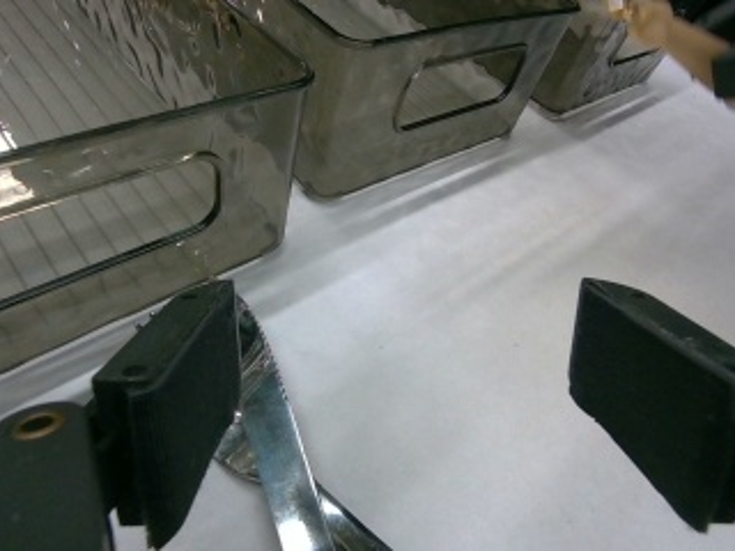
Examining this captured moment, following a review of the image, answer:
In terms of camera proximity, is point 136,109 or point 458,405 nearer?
point 458,405

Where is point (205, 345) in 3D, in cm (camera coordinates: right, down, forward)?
(-2.5, 1.1, 7.8)

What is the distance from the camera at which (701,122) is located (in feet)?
1.232

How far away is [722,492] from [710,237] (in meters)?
0.263

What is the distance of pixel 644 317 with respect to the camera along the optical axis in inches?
3.18

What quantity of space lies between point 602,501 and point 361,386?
0.292ft

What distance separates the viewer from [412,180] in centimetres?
25.0

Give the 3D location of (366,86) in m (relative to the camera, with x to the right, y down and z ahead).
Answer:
(0.000, -0.070, 0.184)

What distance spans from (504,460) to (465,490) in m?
0.019

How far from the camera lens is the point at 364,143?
209 millimetres

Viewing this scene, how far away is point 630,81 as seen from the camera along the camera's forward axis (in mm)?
370

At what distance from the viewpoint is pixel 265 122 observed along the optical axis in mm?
145

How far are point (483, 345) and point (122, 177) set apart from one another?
13.9cm

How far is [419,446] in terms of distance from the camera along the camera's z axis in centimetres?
16.3

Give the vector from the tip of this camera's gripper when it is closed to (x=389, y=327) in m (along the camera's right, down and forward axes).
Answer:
(-0.002, 0.013, 0.078)

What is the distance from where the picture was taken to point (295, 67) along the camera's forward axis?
153mm

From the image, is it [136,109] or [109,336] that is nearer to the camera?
[109,336]

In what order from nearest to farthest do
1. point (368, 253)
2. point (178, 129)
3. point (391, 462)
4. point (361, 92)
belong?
point (178, 129), point (391, 462), point (361, 92), point (368, 253)

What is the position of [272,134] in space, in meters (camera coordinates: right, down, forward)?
(-0.029, -0.043, 0.151)

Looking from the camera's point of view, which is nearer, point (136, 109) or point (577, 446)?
point (577, 446)

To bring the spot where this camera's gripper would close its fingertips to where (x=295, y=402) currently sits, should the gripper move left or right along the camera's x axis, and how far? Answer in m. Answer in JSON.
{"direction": "left", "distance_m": 0.034}

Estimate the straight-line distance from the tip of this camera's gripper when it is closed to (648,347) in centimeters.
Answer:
4.9

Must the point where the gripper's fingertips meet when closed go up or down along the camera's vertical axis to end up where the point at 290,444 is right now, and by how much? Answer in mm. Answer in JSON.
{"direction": "down", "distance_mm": 44}

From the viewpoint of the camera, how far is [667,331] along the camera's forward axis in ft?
0.250

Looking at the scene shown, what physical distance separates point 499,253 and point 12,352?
0.189 m

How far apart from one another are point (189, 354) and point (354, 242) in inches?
5.80

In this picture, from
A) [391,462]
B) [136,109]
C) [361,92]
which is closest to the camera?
[391,462]
